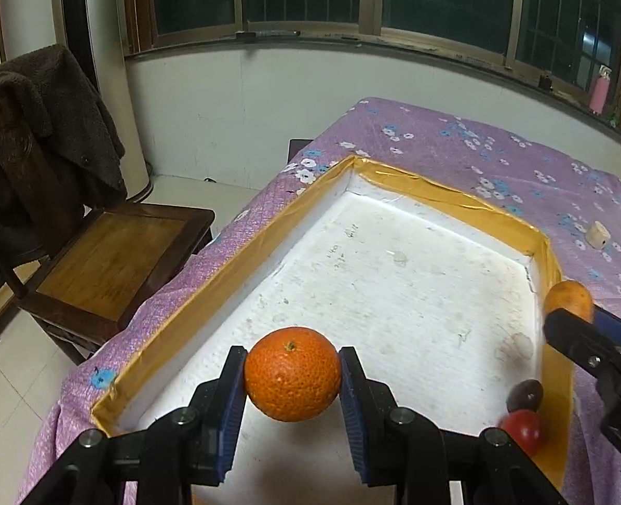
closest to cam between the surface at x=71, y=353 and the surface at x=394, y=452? The surface at x=394, y=452
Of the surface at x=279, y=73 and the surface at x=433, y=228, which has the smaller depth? The surface at x=433, y=228
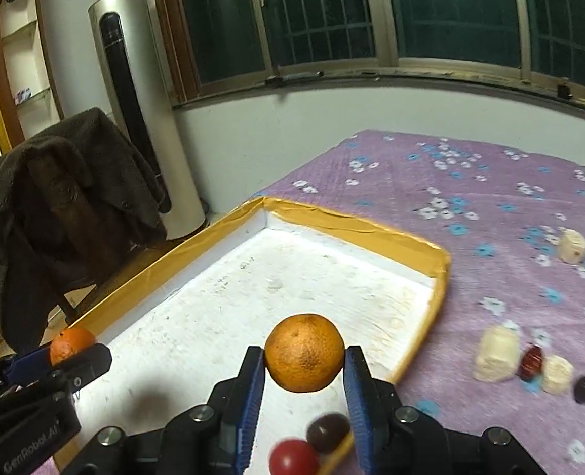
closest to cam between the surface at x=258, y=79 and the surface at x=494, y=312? The surface at x=494, y=312
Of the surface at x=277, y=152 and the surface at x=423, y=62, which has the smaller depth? The surface at x=423, y=62
